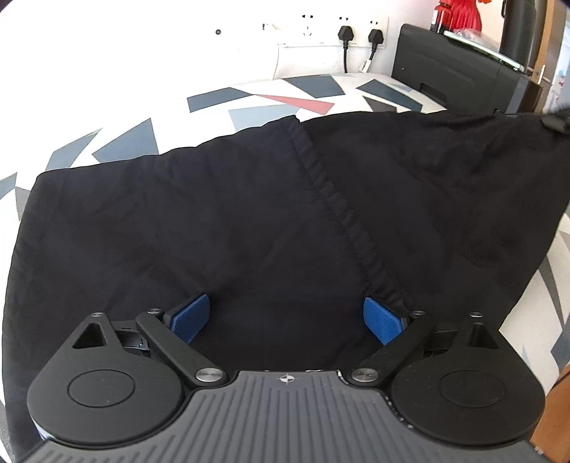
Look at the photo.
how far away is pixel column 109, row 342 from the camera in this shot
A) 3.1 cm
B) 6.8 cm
B

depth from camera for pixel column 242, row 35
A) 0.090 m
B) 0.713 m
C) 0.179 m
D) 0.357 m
D

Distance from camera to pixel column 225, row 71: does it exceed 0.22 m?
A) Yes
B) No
A

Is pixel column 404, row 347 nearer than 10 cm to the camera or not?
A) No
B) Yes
B

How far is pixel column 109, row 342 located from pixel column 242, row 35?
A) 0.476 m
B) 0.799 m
A

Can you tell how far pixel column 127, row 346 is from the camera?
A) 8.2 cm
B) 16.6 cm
A

